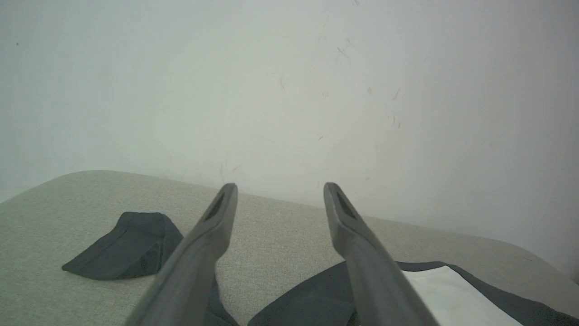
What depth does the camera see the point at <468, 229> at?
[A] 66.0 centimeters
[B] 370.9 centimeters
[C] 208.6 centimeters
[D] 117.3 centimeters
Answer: [A]
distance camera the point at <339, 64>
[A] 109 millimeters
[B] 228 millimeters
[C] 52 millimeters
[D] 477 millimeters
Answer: [D]
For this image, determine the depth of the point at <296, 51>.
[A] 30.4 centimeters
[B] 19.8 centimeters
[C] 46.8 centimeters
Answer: [C]
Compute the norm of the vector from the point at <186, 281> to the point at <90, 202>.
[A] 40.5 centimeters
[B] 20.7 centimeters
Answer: [A]
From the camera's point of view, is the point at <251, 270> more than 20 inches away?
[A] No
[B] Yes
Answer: [A]
